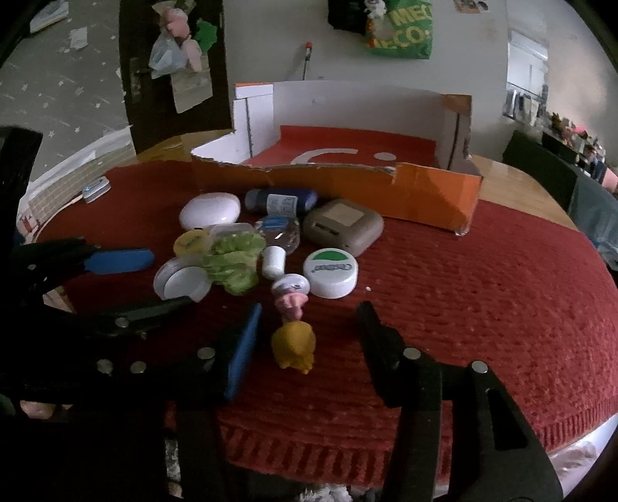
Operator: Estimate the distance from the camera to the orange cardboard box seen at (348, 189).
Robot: Around 17.8 centimeters.
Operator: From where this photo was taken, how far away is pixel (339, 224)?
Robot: Its depth is about 16.0 centimeters.
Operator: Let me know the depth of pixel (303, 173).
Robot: 17.4 centimeters or so.
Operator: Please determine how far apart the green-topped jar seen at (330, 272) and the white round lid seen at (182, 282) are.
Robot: The distance is about 9.4 centimeters.
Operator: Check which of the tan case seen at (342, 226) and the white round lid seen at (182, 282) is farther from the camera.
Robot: The more distant is the tan case.
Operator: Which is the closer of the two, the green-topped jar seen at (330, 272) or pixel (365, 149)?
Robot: The green-topped jar seen at (330, 272) sits closer.
